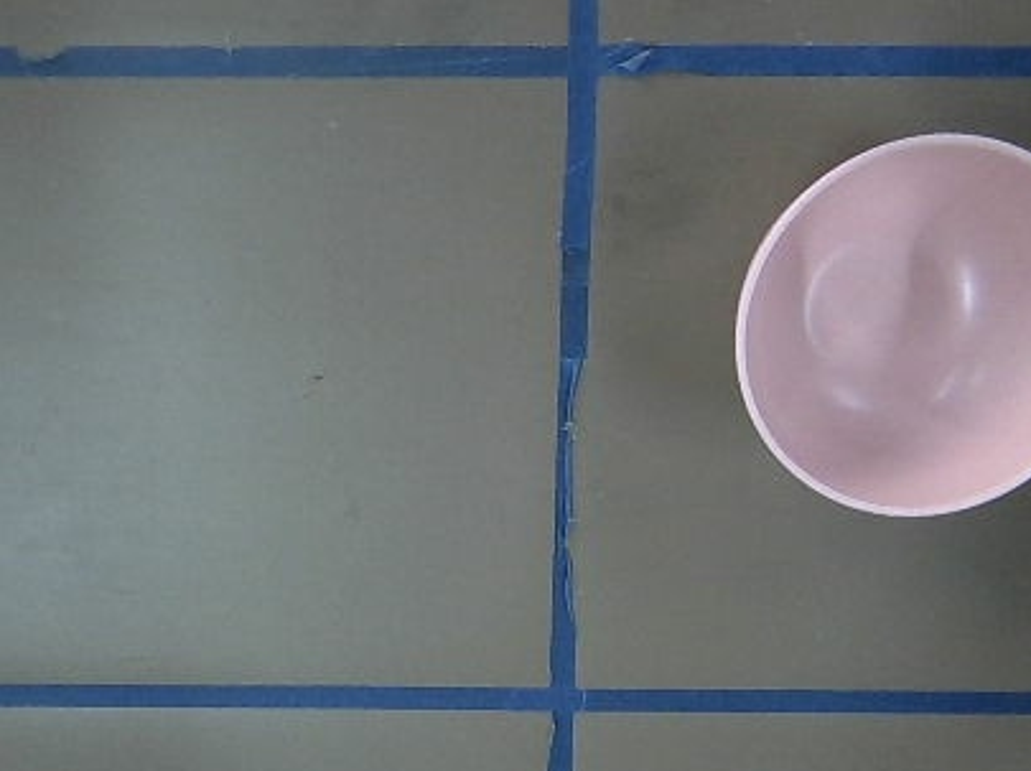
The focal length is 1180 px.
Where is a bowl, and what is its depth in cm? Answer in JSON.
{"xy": [930, 324], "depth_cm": 41.2}
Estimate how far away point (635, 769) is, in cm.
47.4
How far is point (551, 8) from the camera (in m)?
0.389
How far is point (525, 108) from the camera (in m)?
0.398
